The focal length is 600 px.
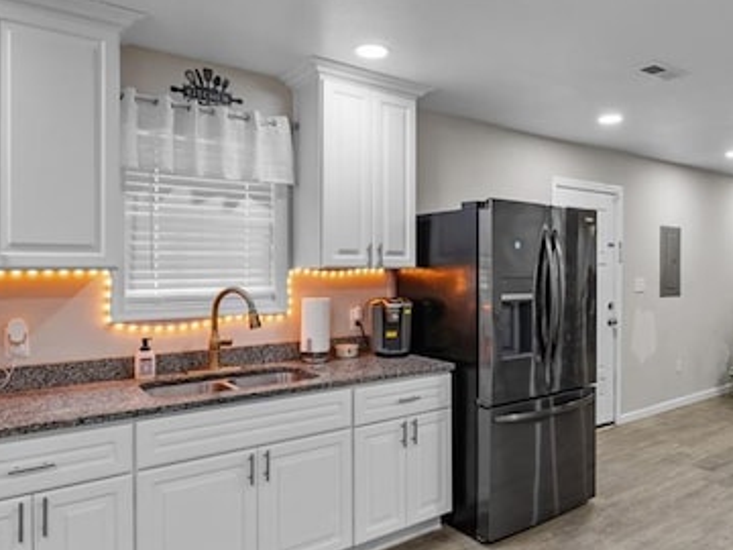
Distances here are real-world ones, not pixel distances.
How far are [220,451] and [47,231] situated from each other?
111 cm

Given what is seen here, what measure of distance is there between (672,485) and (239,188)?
3352mm

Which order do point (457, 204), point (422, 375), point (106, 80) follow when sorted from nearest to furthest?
point (106, 80), point (422, 375), point (457, 204)

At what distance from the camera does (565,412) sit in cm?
340

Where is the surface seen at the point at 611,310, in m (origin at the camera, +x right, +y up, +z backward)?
(2.24, -0.32, -5.23)

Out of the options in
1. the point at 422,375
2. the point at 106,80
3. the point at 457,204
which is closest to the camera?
the point at 106,80

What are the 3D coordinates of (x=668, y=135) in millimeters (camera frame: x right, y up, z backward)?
(2425, 1114, -4557)

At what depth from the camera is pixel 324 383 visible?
111 inches

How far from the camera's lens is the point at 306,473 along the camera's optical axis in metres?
2.77

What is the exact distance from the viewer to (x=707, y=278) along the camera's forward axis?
6200 mm

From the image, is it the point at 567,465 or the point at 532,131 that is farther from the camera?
the point at 532,131

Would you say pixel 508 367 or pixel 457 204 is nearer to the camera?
pixel 508 367

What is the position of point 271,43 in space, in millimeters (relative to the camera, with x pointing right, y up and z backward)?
(-438, 1110, -2953)

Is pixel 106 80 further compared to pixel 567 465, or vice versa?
pixel 567 465

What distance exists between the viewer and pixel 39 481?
7.25 feet

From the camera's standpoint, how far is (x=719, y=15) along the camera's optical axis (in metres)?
2.39

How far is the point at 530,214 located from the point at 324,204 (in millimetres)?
1129

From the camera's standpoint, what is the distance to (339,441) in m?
2.87

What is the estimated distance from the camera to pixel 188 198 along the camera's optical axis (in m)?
3.18

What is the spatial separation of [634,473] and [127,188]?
12.1ft

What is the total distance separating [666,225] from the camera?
5.73 m

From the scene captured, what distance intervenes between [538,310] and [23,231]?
8.05 ft

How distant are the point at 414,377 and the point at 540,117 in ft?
7.17
